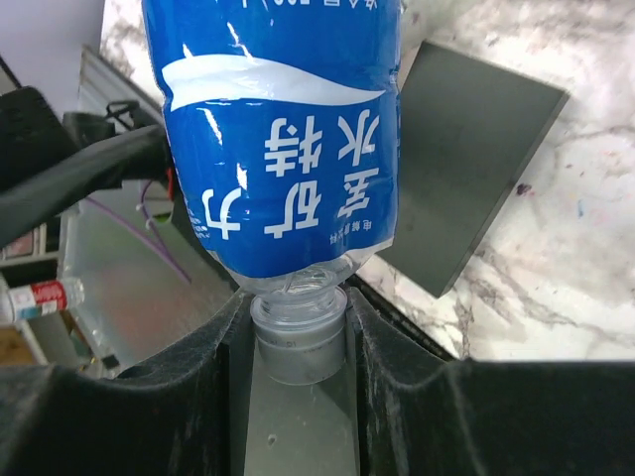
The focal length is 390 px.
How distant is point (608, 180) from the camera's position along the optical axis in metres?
0.234

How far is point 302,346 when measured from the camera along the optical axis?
0.116 metres

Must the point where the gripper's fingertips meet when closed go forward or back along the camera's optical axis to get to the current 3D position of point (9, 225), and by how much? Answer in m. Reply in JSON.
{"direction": "forward", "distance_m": 0.025}

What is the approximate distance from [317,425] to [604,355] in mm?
294

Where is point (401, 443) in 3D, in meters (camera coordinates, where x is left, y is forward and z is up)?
(-0.012, 0.059, -0.031)

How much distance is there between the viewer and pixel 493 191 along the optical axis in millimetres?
255

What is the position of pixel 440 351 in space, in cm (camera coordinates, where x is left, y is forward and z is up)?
(-10.0, 32.4, -9.3)

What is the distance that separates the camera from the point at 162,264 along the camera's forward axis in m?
0.595

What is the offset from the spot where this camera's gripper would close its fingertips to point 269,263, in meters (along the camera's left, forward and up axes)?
(0.007, -0.054, 0.014)

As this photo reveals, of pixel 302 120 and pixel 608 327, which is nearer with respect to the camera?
pixel 302 120

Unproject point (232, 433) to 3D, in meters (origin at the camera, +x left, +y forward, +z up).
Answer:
(0.022, 0.095, -0.047)

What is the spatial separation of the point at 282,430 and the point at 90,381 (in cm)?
48.5

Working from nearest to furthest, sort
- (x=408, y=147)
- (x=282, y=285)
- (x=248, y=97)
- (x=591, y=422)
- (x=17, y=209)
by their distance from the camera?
(x=591, y=422) → (x=248, y=97) → (x=282, y=285) → (x=17, y=209) → (x=408, y=147)

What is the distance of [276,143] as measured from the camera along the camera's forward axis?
3.30 inches

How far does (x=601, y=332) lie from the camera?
0.817ft

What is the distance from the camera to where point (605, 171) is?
234mm

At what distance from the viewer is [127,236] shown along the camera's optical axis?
65.5 cm

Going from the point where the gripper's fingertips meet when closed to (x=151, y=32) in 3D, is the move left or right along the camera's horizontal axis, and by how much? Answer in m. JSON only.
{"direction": "left", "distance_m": 0.031}

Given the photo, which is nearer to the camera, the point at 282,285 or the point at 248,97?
the point at 248,97

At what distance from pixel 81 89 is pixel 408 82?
64.4 centimetres

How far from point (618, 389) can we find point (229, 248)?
0.261 ft

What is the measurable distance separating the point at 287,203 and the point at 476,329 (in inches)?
10.23

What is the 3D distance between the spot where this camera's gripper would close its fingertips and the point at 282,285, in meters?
0.045

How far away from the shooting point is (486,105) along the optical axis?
9.77 inches

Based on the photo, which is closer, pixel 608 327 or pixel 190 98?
pixel 190 98

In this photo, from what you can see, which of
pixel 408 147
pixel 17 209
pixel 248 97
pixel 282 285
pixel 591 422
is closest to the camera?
pixel 591 422

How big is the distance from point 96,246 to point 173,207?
0.308 m
